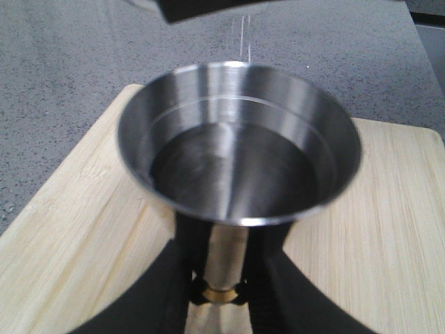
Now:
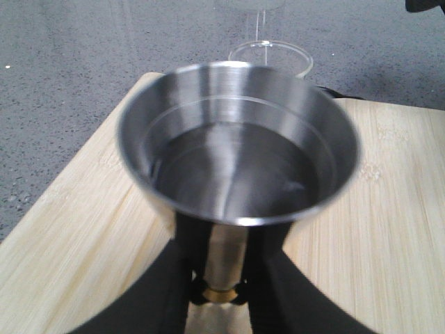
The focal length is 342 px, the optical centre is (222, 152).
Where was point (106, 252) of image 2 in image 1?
[86, 260]
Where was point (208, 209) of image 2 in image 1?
moved
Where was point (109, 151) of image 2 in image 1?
[90, 163]
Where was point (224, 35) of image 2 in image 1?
[205, 46]
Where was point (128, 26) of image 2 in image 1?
[112, 35]
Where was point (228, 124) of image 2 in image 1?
moved
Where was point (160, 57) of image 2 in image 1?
[143, 67]
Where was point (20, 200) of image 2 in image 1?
[5, 210]
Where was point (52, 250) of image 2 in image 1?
[35, 259]
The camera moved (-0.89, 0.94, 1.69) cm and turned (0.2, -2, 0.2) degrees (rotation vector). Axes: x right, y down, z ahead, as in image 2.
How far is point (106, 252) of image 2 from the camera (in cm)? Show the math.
In image 1: (86, 260)
Lens distortion: small
Without the rotation = (86, 260) rotated by (-0.2, 2, -0.2) degrees = (100, 260)
Parallax in y = 260 - 252 = 8 px, too small to triangulate
Depth by eye ≈ 17.4 cm
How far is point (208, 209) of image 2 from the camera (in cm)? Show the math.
In image 1: it moved, so can't triangulate
Depth by eye ≈ 9.2 cm
